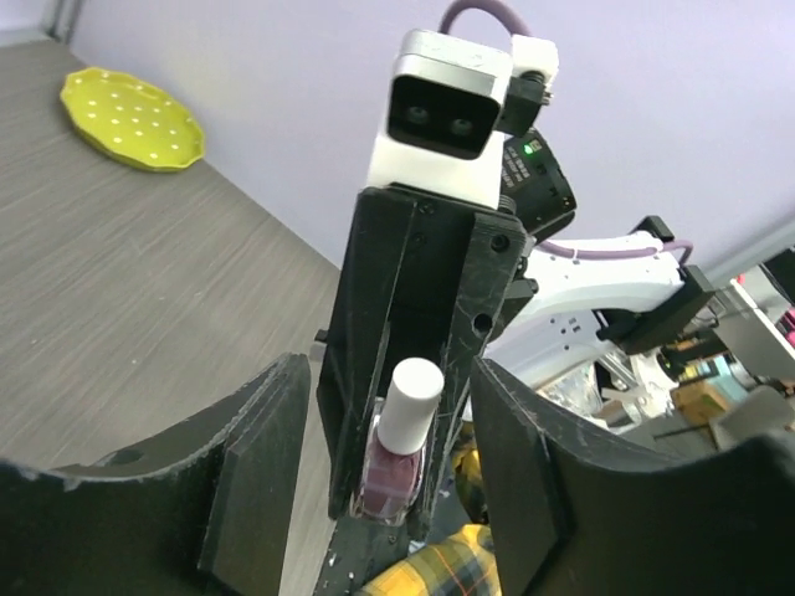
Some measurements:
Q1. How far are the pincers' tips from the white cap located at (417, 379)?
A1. Roughly 0.5 inches.

